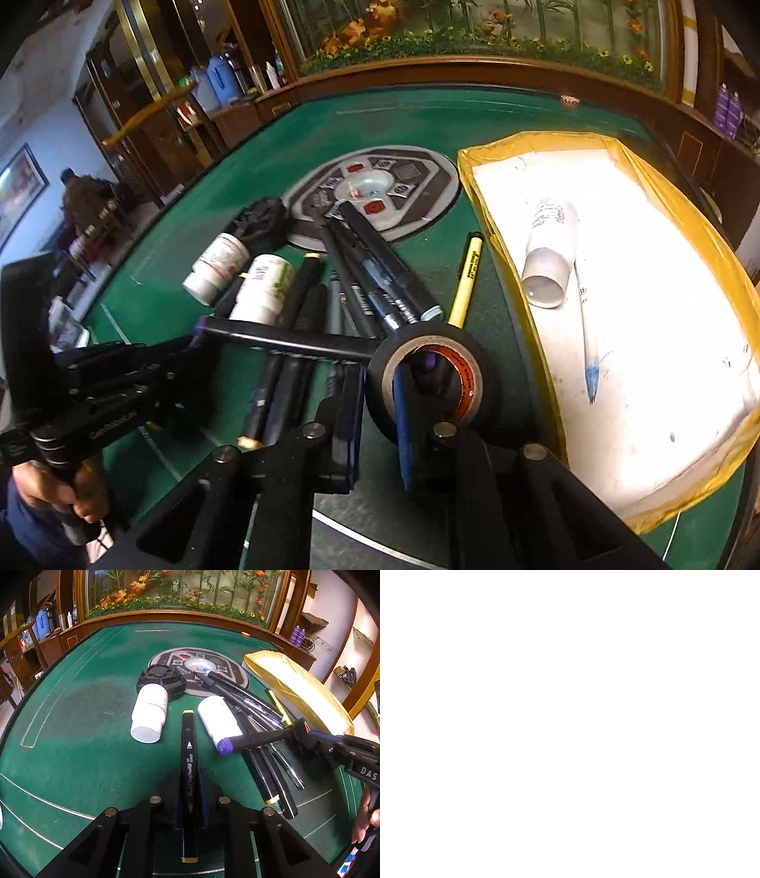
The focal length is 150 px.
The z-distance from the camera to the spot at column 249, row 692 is twenty-one centimetres.
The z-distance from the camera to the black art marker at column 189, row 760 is twelve centimetres.
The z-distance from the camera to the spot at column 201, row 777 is eleven centimetres.
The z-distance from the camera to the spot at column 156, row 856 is nine centimetres.
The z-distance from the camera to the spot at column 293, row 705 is twenty-one centimetres.
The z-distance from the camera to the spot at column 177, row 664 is twenty-six centimetres.
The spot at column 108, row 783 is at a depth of twelve centimetres.
